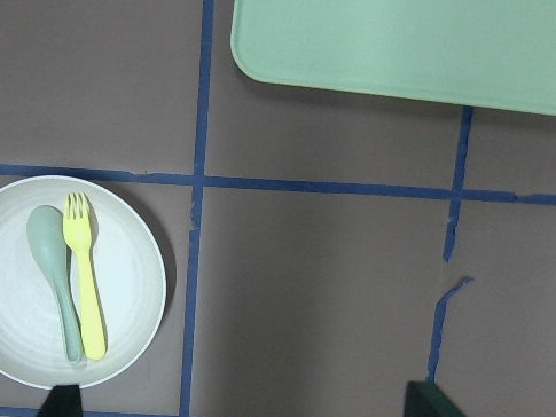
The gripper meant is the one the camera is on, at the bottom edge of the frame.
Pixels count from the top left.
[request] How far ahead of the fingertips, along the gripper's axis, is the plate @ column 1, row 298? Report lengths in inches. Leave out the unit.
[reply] 13.5
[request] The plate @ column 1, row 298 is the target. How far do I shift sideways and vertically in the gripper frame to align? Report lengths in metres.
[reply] left 0.211, down 0.063
